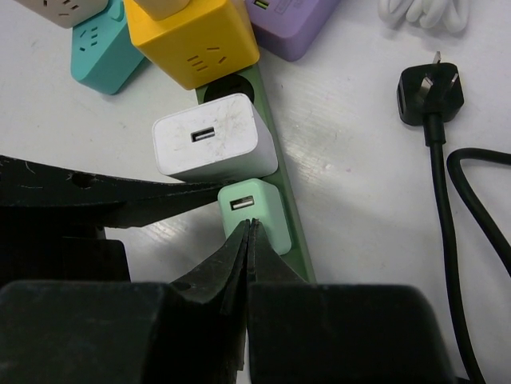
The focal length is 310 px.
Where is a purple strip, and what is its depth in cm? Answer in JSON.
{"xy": [291, 20], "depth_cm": 21.2}
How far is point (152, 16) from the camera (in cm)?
16.2
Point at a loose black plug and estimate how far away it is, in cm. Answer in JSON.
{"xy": [427, 92], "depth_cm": 19.2}
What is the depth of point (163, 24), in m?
0.165
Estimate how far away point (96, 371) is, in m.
0.029
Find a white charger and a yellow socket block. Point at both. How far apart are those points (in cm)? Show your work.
White charger: pixel (211, 140), depth ~ 15.4 cm
Yellow socket block: pixel (200, 36), depth ~ 17.4 cm
Offset across the image ~ 6.2 cm
Depth offset = 17.4 - 15.4 = 2.0 cm
Straight-line distance = sqrt(offset across the image**2 + depth offset**2) = sqrt(6.2**2 + 2.0**2) = 6.5 cm
